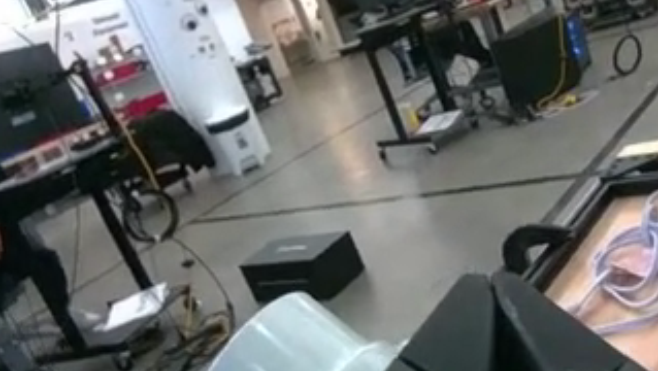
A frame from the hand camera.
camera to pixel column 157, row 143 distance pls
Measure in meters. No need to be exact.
Roughly 5.09 meters
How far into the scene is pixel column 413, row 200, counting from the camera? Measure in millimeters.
Roughly 3785 millimeters
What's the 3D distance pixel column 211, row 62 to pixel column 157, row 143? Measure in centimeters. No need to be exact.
Roughly 79 centimeters
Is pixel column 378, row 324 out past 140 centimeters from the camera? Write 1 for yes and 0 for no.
1
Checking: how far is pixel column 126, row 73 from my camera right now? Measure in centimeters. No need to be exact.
Roughly 547 centimeters
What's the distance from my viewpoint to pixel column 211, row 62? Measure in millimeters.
Roughly 5396 millimeters
